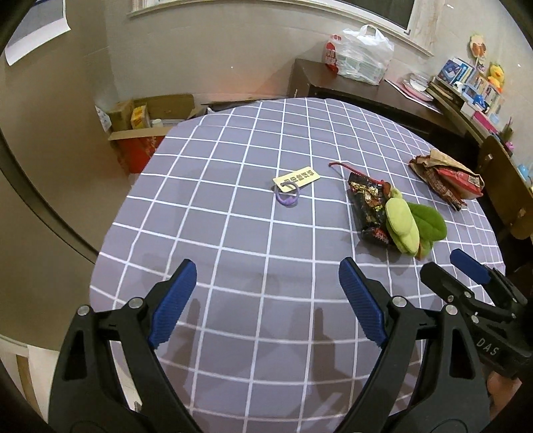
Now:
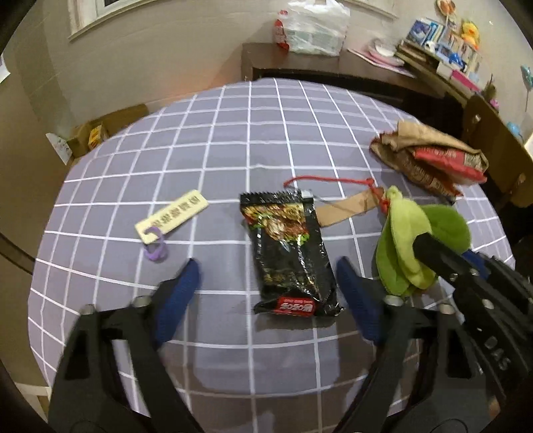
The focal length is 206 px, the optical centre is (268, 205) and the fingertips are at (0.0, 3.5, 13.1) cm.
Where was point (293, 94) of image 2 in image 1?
[357, 117]
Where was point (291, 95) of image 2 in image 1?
[356, 117]
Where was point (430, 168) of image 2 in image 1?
[447, 182]
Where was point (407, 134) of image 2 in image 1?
[435, 158]
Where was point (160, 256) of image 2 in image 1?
[291, 203]
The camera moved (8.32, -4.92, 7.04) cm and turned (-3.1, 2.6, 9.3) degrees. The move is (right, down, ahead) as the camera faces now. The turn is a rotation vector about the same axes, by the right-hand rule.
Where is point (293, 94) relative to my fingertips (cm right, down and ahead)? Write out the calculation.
In image 1: (357, 117)
Lens distortion: too large to triangulate
Estimated depth ≈ 24.7 cm
Right of the camera ≈ 3.3 cm
Down from the camera ≈ -14.9 cm
Offset = (right, down, depth) − fingertips = (3.3, -14.9, 24.7) − (0.0, 3.5, 13.1) = (3.3, -18.4, 11.6) cm
If I closed now, would that point be between the fingertips? no
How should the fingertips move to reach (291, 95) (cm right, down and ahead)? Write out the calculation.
In image 1: (356, 117)
Lens distortion: too large to triangulate
Estimated depth ≈ 24.6 cm
Right of the camera ≈ 3.0 cm
Down from the camera ≈ -14.8 cm
Offset = (right, down, depth) − fingertips = (3.0, -14.8, 24.6) − (0.0, 3.5, 13.1) = (3.0, -18.3, 11.5) cm
If I closed now, would that point be between the fingertips? no
